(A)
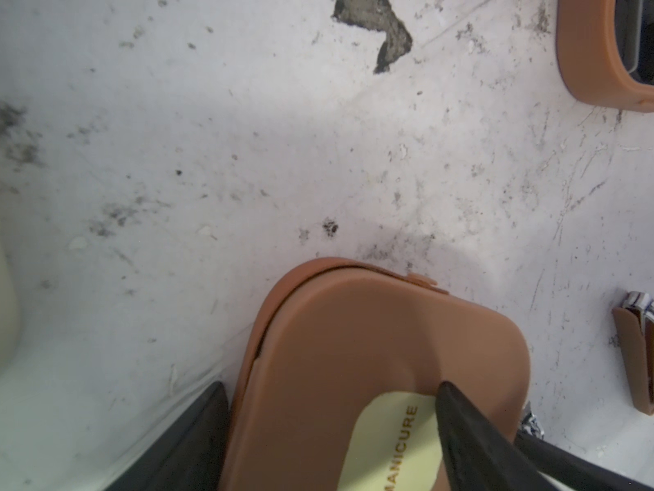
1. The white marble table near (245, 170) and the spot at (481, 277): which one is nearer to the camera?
white marble table near (245, 170)
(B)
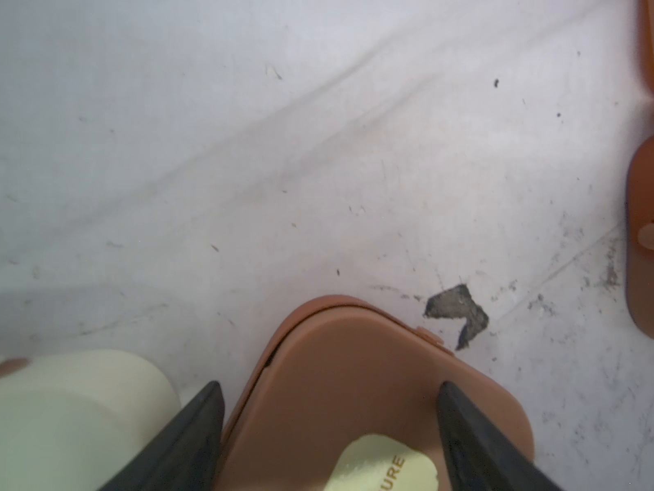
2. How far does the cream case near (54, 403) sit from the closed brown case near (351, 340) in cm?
8.3
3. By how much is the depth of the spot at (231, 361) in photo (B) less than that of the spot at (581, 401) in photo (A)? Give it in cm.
5.6
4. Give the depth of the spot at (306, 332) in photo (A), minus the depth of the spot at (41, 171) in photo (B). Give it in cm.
-2.1
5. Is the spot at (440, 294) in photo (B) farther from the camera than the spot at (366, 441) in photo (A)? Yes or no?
Yes
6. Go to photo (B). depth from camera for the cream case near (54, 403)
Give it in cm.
7.7
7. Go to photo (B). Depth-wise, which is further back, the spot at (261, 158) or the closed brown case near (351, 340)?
spot at (261, 158)
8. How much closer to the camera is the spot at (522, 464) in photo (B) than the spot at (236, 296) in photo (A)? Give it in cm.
3.6
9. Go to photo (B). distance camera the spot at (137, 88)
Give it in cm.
10.3
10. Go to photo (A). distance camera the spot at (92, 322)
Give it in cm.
8.6
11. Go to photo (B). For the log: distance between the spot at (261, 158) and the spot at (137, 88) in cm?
4.9
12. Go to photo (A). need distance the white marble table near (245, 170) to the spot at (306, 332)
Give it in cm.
5.4
